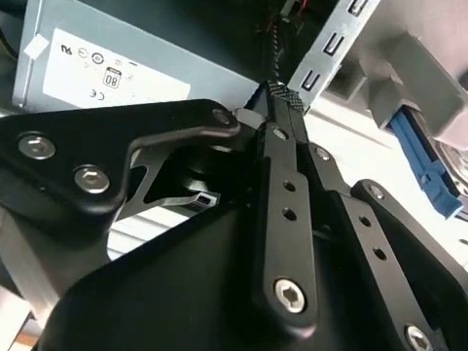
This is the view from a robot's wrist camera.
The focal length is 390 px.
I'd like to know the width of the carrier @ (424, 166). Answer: My estimate is 2.1 centimetres.
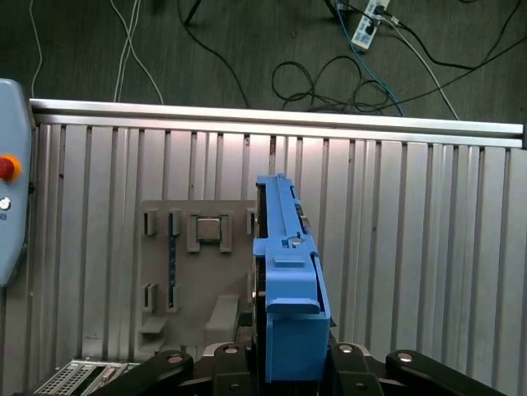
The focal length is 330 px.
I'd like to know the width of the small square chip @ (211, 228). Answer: My estimate is 3.4 centimetres.
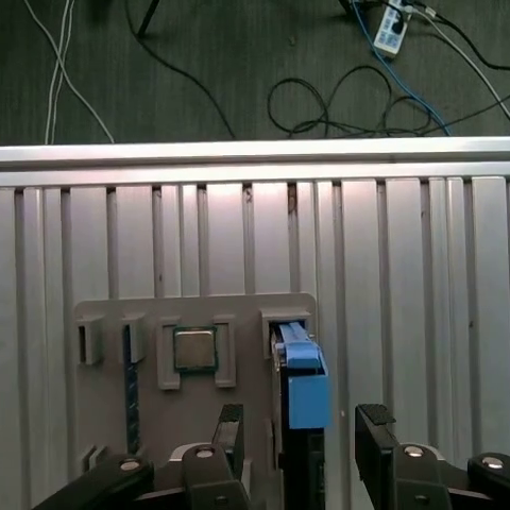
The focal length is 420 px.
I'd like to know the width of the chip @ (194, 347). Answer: My estimate is 3.4 centimetres.
